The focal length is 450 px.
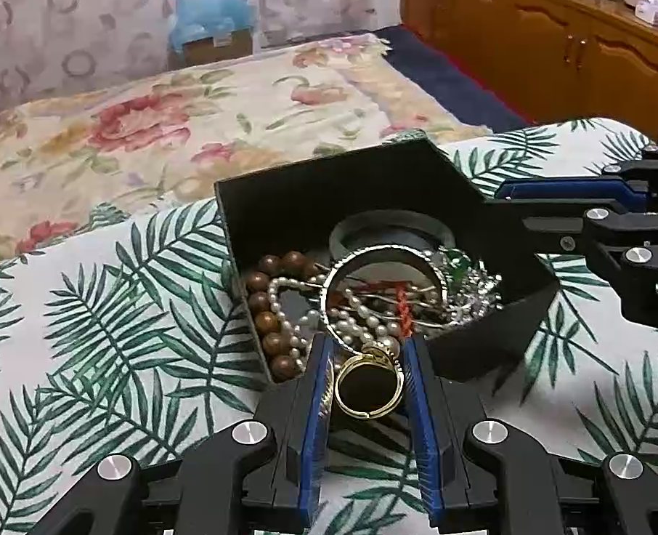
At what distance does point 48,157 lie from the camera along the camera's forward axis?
2.938 ft

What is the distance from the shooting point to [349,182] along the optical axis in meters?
0.252

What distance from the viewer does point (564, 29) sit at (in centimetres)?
119.3

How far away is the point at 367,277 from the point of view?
22.3cm

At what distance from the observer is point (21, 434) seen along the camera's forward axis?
0.184 metres

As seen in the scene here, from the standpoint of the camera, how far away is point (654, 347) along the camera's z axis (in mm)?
205

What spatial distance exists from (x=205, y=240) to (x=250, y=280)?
0.061m

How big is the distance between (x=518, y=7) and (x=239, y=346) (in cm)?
165.9

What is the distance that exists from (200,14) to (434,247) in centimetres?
184.1

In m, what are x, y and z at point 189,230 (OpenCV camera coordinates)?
(-0.092, -0.024, 0.284)

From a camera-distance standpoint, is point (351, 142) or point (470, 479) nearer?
point (470, 479)

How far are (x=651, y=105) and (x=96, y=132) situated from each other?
1545 millimetres

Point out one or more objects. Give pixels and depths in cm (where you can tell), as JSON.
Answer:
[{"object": "black box", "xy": [371, 192], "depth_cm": 26.1}, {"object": "brown bead bracelet", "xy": [266, 302]}, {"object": "gold ring", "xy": [367, 385]}, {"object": "palm-leaf cloth", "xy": [80, 323], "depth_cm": 23.3}, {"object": "bangle", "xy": [382, 269]}]

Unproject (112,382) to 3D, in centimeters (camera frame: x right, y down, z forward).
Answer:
(-11.4, 6.1, 21.0)

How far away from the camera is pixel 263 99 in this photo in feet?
3.465

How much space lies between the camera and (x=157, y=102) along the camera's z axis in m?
1.061

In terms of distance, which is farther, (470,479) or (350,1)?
(350,1)

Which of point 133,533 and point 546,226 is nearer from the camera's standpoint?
point 133,533
